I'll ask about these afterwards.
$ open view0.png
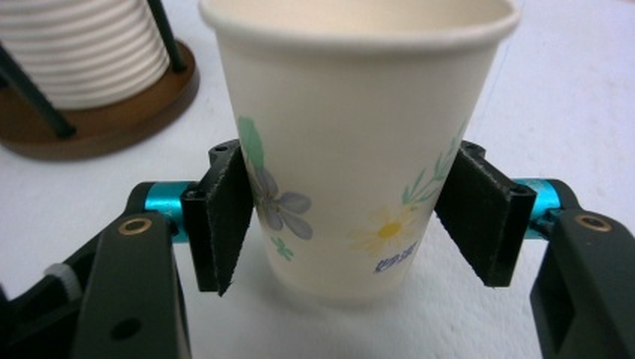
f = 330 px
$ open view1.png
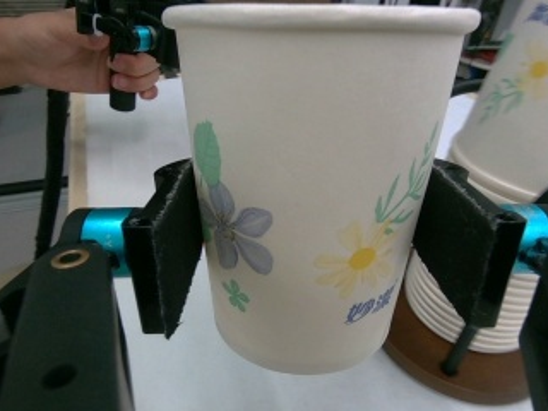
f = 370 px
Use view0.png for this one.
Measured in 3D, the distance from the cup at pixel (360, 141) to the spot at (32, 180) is 6.3 in.
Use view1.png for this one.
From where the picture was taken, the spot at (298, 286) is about 2.9 in away.
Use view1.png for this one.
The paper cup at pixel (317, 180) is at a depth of 2.6 in.
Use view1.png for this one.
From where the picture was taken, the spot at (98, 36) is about 10.8 in away.
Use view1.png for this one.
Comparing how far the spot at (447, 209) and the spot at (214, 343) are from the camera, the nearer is the spot at (447, 209).
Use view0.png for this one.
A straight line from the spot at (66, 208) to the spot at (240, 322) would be 3.6 in long.
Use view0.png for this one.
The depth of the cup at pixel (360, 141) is 2.5 in.
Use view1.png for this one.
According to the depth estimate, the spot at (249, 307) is 3.2 in from the camera.
